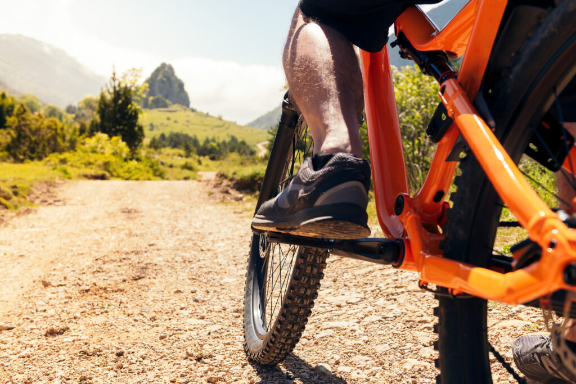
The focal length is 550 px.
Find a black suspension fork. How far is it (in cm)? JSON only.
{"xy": [279, 150], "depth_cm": 136.1}
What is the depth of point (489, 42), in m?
0.83
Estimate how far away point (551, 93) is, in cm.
75.1
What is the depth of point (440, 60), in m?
0.95
